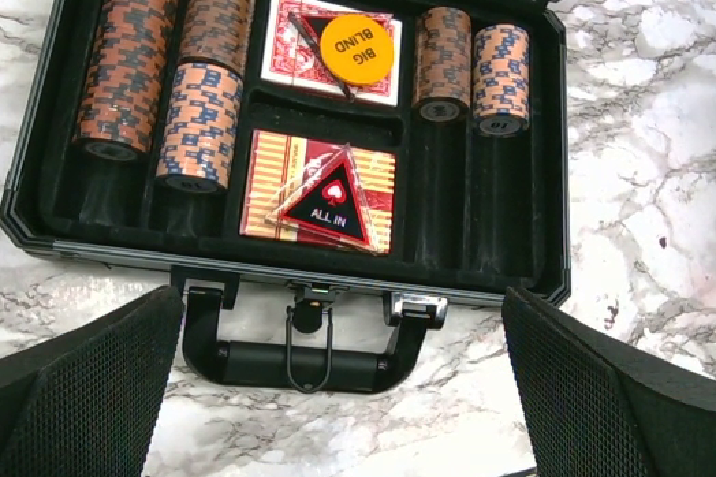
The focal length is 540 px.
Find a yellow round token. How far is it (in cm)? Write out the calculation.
Position in the image: (355, 43)
Endpoints: (321, 49), (392, 49)
Apparent size = 392 - 321 = 71 px
Physical size ≈ 4.7 cm
Depth = focal length * physical size / apparent size = 540 * 4.7 / 71 = 35.7 cm
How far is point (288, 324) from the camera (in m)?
0.308
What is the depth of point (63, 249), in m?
0.257
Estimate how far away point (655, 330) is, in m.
0.412
